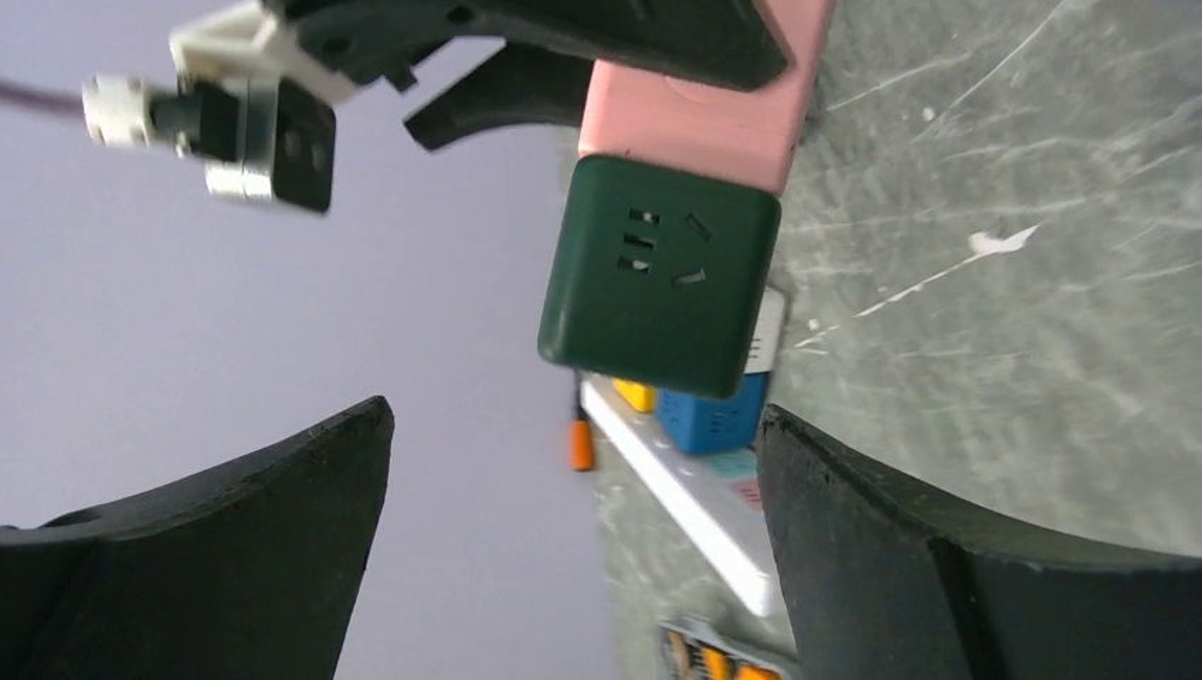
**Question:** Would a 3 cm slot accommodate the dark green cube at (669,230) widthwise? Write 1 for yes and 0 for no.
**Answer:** 0

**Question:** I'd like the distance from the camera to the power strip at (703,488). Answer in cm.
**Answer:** 41 cm, roughly.

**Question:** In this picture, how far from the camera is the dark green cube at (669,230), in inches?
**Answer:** 6 in.

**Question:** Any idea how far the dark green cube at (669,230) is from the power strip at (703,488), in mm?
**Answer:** Looks like 286 mm.

